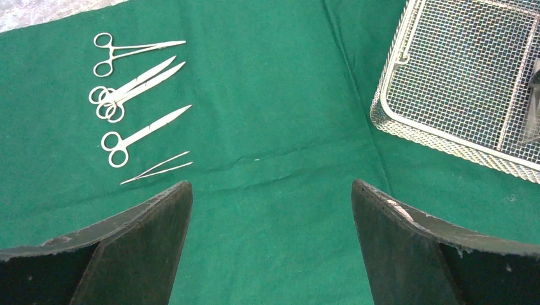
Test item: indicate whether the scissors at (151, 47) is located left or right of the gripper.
left
